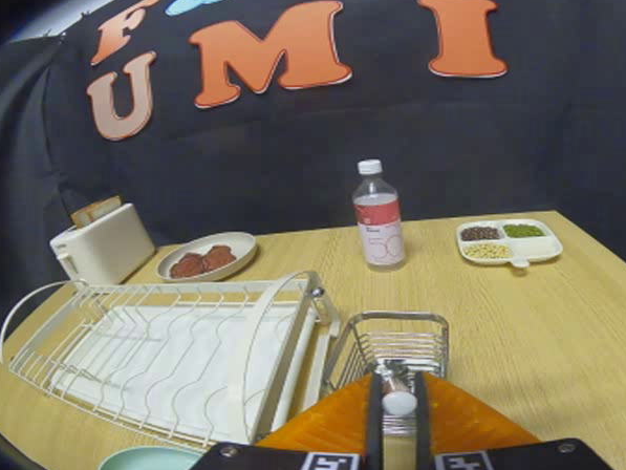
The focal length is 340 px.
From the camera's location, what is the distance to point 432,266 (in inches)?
18.60

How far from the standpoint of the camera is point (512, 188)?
1.999 ft

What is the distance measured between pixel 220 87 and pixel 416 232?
532 mm

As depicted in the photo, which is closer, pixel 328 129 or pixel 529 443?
pixel 529 443

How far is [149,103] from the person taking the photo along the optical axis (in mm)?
706

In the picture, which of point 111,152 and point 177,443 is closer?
point 177,443

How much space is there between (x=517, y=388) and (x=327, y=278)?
0.322 meters

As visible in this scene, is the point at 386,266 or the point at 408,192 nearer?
the point at 386,266

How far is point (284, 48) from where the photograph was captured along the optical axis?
1.929ft

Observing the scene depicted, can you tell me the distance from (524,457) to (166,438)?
0.323 meters

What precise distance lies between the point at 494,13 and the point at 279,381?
0.743m

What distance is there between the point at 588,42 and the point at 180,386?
36.99 inches

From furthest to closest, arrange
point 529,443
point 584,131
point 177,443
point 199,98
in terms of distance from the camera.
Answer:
point 199,98, point 584,131, point 177,443, point 529,443

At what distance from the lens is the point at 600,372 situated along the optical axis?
205 mm

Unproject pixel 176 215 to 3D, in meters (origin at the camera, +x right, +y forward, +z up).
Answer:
(-0.348, 0.825, 0.060)

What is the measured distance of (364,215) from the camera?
1.515ft

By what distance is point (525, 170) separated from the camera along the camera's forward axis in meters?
0.585

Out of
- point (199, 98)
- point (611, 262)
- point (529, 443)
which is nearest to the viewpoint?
point (529, 443)

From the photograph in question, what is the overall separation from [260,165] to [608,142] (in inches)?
29.44

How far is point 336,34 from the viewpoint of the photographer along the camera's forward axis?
0.553 m

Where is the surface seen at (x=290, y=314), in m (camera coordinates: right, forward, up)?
(-0.029, 0.408, -0.109)

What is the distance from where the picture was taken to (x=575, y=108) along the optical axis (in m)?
0.496

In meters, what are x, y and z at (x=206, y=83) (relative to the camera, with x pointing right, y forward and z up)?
(-0.248, 0.657, 0.373)
